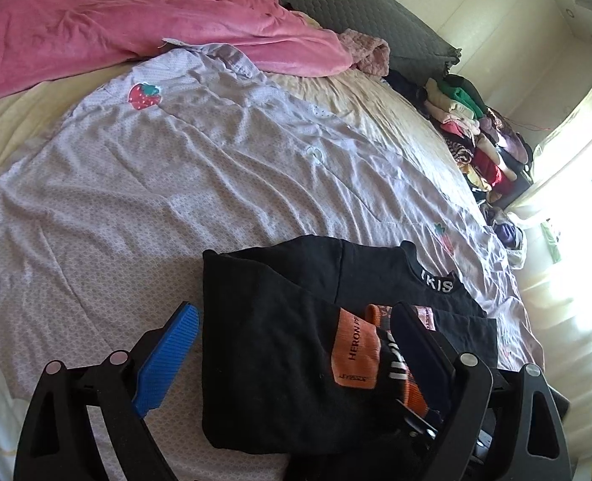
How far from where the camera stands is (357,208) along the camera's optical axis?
347mm

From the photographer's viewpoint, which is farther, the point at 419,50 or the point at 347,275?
the point at 419,50

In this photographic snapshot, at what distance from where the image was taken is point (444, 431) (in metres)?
0.041

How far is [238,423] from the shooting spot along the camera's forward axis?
12.9cm

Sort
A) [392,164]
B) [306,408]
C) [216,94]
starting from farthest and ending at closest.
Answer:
[392,164] > [216,94] > [306,408]

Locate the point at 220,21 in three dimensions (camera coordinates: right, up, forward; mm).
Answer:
(-170, 502, 417)

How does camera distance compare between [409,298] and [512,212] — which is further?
[512,212]

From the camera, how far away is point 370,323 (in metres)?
0.241

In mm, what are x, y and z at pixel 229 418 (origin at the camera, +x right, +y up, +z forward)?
(-41, -112, 130)

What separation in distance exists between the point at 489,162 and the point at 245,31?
5.745 feet

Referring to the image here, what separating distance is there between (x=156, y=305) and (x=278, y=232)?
0.454 ft

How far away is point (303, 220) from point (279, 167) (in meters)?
0.085

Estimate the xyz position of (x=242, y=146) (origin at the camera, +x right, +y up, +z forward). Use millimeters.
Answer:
(-68, 119, 312)

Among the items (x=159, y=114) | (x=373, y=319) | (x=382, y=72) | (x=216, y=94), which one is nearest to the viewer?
(x=373, y=319)

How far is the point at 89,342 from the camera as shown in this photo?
0.129 meters

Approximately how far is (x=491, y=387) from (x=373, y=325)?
6.94 inches

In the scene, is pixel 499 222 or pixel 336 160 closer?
pixel 336 160

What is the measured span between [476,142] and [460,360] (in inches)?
74.93

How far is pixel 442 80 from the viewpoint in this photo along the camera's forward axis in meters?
1.451

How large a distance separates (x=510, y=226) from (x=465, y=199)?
0.957 metres

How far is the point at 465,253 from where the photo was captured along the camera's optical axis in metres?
0.466

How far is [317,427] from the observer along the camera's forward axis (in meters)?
0.147

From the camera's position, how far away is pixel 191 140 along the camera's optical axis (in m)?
0.272
